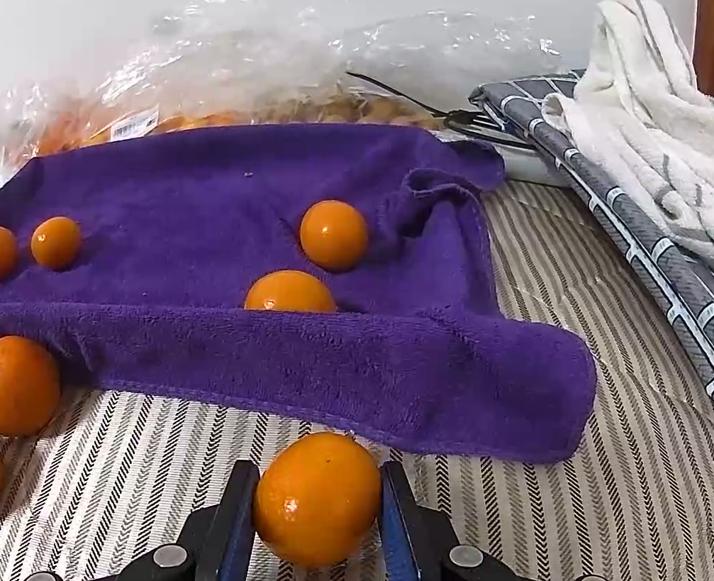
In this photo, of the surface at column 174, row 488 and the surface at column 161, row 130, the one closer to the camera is the surface at column 174, row 488.
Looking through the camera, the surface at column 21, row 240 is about 25.5 centimetres away.
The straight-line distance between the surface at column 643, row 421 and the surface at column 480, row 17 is 29.0 centimetres.
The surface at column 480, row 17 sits 27.6 centimetres from the camera.
